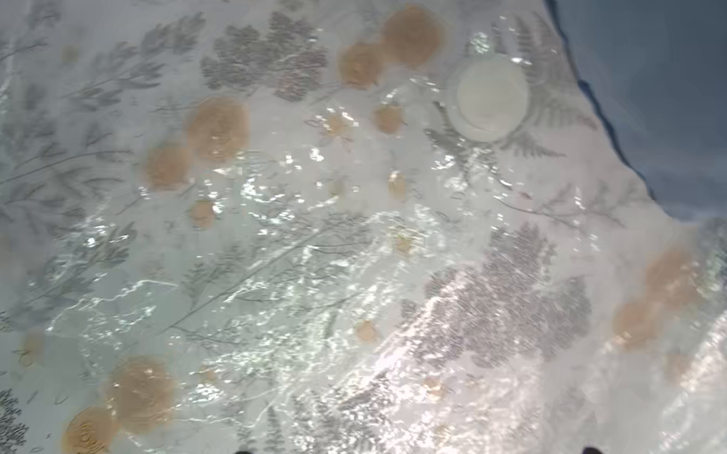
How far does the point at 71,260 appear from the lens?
0.880 ft

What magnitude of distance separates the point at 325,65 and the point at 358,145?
5.6 cm

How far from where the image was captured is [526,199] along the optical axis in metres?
0.238

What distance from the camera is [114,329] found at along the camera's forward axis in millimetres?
260

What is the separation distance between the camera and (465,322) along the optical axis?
23.3 cm

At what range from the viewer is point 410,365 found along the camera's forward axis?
0.768ft

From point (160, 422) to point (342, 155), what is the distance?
20.6 cm

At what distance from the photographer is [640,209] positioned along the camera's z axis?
0.228 metres

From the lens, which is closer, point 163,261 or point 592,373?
point 592,373

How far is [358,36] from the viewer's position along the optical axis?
264 millimetres

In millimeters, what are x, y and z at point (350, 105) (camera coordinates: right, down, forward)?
(-7, -77, 259)

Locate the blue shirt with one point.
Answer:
[726, 82]

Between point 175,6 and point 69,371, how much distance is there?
242mm

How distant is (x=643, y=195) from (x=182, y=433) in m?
0.346

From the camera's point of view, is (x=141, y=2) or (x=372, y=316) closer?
(x=372, y=316)

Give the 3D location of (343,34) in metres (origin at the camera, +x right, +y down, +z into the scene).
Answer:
(-0.012, -0.123, 0.265)

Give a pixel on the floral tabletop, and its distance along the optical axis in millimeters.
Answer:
(0, 222), 277 millimeters

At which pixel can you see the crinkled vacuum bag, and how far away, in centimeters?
(336, 276), 24.7 centimeters

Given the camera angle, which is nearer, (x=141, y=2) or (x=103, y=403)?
(x=103, y=403)

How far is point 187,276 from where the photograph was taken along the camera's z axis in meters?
0.258
